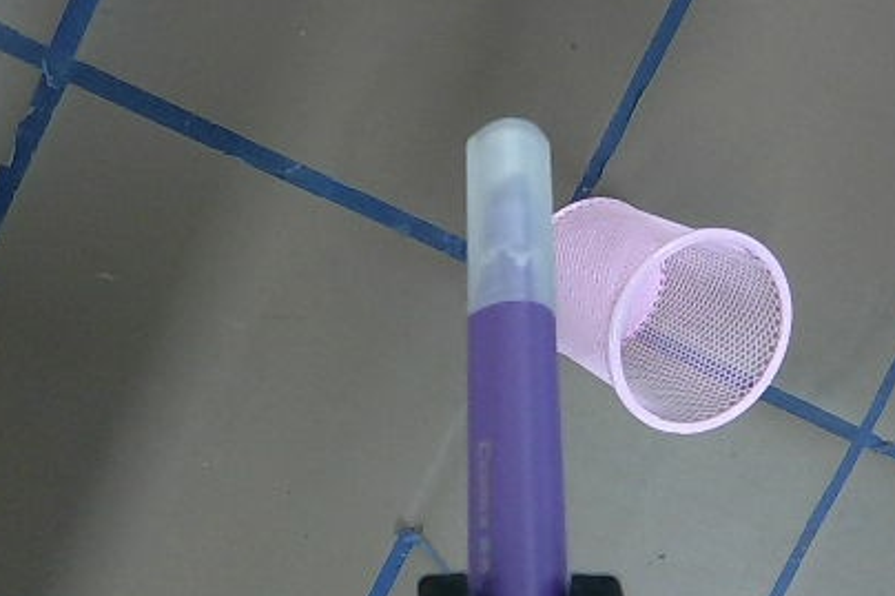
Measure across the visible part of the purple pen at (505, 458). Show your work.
Physical span ≈ 1.4 cm
Endpoints: (470, 460), (561, 457)
Apparent span = √((561 - 470)² + (460 - 457)²) = 91 px
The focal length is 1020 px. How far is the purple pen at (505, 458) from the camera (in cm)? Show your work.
Distance from the camera = focal length × physical span / apparent span = 1020 × 1.4 / 91 = 15.7 cm
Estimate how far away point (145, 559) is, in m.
0.477
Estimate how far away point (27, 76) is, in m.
0.412
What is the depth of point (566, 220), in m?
0.497
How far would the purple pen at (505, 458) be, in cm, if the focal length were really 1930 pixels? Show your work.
Distance from the camera = focal length × physical span / apparent span = 1930 × 1.4 / 91 = 29.7 cm
